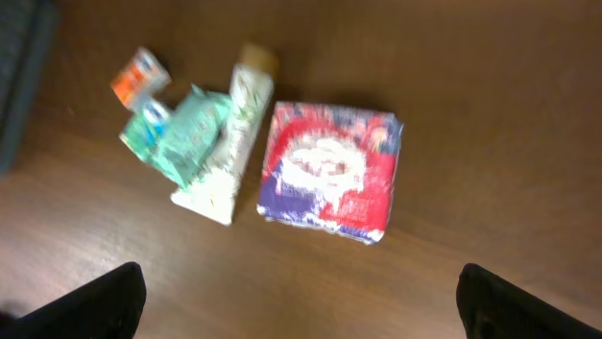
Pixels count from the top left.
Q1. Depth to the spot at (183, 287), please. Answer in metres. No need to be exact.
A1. Approximately 0.40 m.

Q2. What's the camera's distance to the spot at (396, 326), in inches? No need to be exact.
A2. Maybe 13 in.

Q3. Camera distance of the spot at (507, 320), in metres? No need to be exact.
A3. Maybe 0.07 m.

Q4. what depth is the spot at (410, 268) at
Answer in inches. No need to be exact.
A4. About 13 in from the camera.

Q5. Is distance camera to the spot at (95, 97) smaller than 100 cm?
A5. yes

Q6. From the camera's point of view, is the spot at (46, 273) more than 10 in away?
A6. yes

